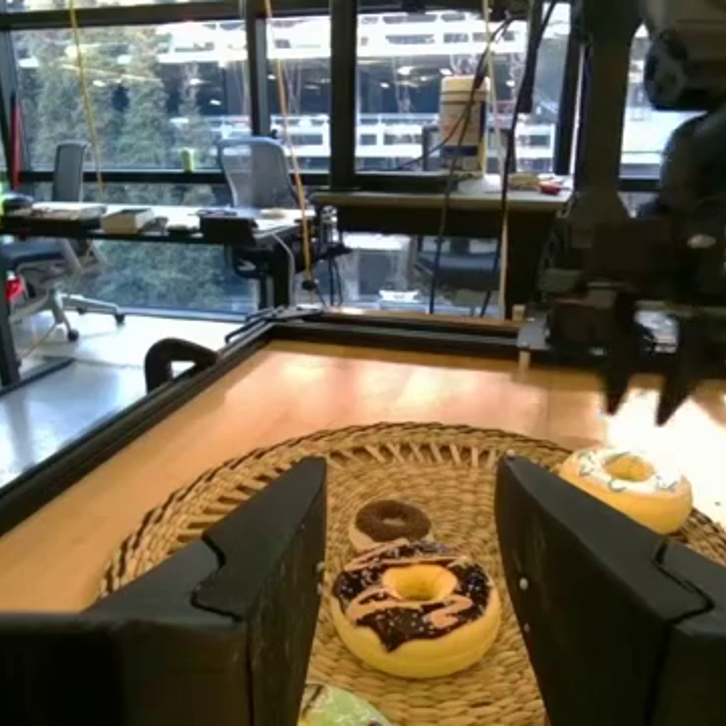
Question: How far am I from the small dark brown donut, measured at the fingertips? Answer in a sentence.
Answer: Measured from the fingertips, the small dark brown donut is 0.337 m away.

